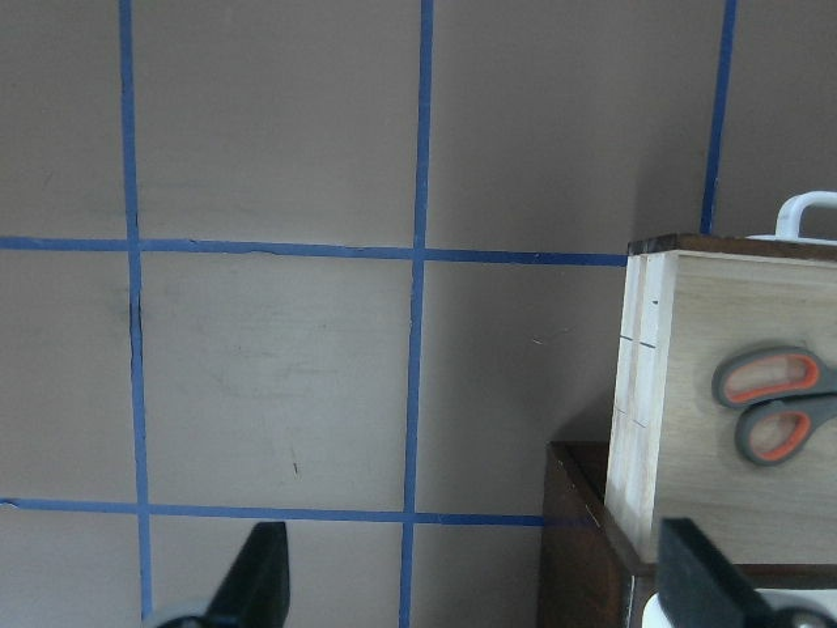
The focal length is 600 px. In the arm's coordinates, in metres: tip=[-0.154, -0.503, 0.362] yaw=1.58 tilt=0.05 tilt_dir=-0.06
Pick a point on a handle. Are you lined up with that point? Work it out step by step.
Handle: at (774, 431)
Going straight down, the gripper lands at: (437, 318)
Error right in the image: about 0.226 m
Error up in the image: about -0.062 m
Image right, in the arm's axes = (cos(yaw), sin(yaw)) = (cos(1.58), sin(1.58)) = (-0.009, 1.000)
Image up, in the arm's axes = (-sin(yaw), cos(yaw)) = (-1.000, -0.009)
Move = error right * image right + error up * image up = 0.226 * (-0.009, 1.000) + (-0.062) * (-1.000, -0.009) = (0.060, 0.227) m
Target = tip + move = (-0.154, -0.503) + (0.060, 0.227) = (-0.094, -0.276) m
Distance to move = sqrt(0.060^2 + 0.227^2) = 0.235 m
Lined up (within 0.02 m)? 0.235 >= 0.02, so no
